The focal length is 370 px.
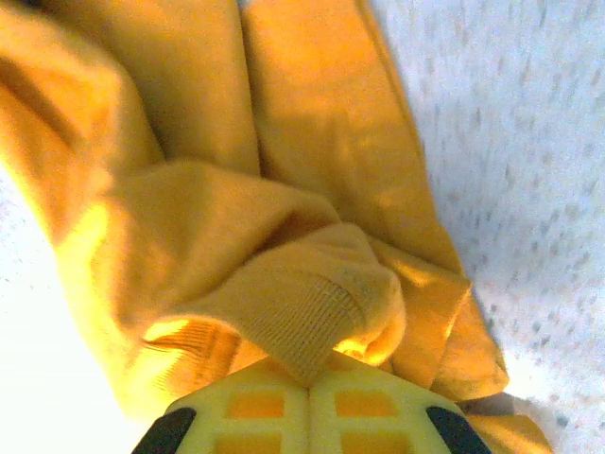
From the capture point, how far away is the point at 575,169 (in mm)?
118

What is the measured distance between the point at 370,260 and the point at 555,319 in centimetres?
6.8

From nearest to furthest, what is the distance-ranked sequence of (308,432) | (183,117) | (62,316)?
(308,432)
(183,117)
(62,316)

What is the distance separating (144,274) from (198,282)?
1.7 centimetres

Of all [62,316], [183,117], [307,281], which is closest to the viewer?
[307,281]

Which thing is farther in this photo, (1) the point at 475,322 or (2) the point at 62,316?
(2) the point at 62,316

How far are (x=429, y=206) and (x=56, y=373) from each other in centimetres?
23.1

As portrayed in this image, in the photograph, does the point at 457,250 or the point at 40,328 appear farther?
the point at 40,328

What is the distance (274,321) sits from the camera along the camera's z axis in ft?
0.27

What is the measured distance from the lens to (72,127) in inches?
6.50

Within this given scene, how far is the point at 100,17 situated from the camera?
163mm

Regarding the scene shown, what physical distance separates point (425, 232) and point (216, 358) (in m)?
0.08

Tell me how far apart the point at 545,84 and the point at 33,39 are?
0.661ft

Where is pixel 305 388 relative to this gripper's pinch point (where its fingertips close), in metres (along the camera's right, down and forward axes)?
(-0.001, -0.005, -0.023)

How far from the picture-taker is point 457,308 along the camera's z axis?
0.424 feet

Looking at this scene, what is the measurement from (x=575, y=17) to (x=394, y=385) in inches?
4.92

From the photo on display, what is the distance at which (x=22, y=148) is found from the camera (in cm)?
16.8

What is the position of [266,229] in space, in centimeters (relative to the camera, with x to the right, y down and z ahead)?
(-1.2, 0.0, 12.2)

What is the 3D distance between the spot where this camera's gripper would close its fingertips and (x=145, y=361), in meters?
0.05

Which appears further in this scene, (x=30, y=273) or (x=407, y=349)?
(x=30, y=273)

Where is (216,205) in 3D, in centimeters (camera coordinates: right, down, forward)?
(-2.9, -0.8, 12.5)

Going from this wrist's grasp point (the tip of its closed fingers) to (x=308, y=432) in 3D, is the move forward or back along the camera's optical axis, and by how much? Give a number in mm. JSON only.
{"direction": "back", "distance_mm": 36}

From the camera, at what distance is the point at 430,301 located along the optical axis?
0.13m

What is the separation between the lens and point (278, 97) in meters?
0.15

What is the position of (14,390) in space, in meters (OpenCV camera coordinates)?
(-0.186, 0.102, 0.235)

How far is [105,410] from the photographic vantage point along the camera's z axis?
0.21m

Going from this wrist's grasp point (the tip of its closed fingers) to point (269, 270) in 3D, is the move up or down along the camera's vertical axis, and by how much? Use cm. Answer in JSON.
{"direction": "up", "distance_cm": 2.4}
